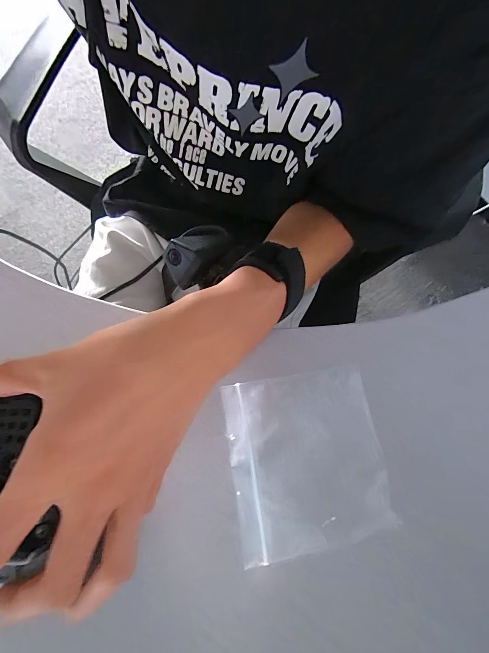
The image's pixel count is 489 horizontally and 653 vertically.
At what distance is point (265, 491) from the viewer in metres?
0.20

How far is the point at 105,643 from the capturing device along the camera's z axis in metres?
0.18

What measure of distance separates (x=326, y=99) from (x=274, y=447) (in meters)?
0.25

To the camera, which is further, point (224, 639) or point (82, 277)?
point (82, 277)

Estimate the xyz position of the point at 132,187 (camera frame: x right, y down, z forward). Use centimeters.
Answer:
(-14.2, -17.5, 37.8)

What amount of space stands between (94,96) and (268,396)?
1.63m

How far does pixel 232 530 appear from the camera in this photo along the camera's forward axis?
19.8 centimetres

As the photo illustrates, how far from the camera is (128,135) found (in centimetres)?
34.2

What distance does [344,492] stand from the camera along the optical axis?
198 mm

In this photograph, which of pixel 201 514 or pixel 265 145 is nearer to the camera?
pixel 201 514

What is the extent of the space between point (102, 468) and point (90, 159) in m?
1.44

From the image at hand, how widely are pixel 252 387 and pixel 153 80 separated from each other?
0.25 m

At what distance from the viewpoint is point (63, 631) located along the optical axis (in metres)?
0.18

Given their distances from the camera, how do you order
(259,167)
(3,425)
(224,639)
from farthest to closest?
1. (259,167)
2. (224,639)
3. (3,425)

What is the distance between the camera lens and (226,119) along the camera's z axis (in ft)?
0.75

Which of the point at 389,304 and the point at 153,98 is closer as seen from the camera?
the point at 153,98

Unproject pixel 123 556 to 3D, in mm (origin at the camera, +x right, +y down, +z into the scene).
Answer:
(-59, 112, 148)

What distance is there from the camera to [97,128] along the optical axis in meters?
1.28

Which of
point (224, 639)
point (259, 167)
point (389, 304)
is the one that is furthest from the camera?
point (389, 304)

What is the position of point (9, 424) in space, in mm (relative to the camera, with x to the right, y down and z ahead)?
(-124, 52, 158)

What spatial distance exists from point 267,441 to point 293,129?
0.24 meters

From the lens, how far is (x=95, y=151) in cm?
122.6

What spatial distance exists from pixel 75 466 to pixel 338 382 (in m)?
0.17
